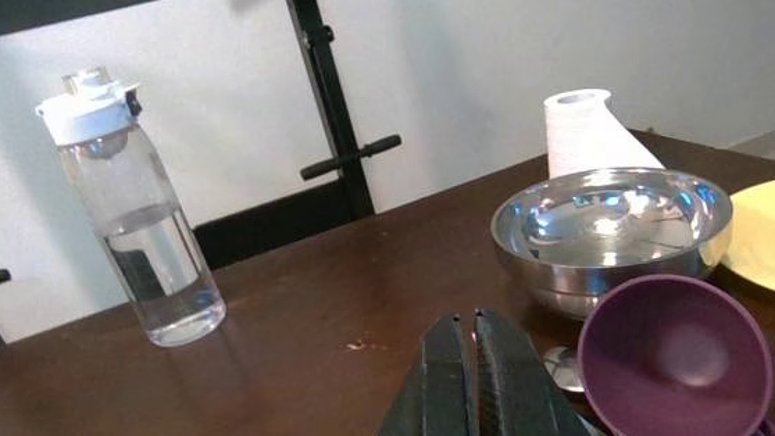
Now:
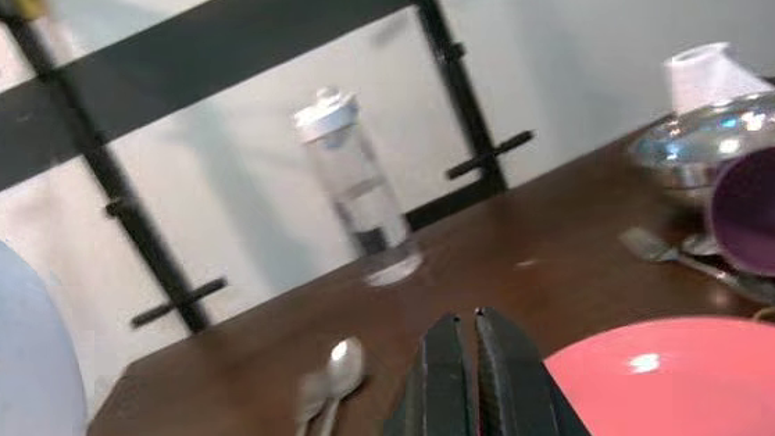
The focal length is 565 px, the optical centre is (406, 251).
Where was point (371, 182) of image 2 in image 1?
[156, 210]
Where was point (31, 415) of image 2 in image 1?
out of view
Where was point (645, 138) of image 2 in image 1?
[512, 201]
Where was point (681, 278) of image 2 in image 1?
hidden
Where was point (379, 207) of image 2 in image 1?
[163, 245]
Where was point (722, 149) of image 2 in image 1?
[599, 229]
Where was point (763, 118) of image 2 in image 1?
[647, 202]
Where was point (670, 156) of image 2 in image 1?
[539, 230]
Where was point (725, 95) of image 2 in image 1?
[607, 156]
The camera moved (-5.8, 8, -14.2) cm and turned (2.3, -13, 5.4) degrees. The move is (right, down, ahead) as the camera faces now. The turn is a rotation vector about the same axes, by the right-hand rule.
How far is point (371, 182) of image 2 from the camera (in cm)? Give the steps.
Match in image 1: (156, 210)
Lens distortion: small
Corrected for the turn = (156, 210) rotated by (-2.3, 13, -5.4) degrees = (296, 251)
Shift in x = 296 - 371 = -75 px
Pixels from centre = 296 - 406 = -110 px
Depth = (focal length × move right - pixels from centre × move ahead) / shift = (565 × (-5.8) - (-110) × (-14.2)) / (-75) = (-3277 - 1562) / (-75) = -4839 / (-75) = 64.5 cm
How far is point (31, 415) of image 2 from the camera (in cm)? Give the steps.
Match in image 1: out of view, so can't triangulate
Depth by eye ≈ 10.7 cm
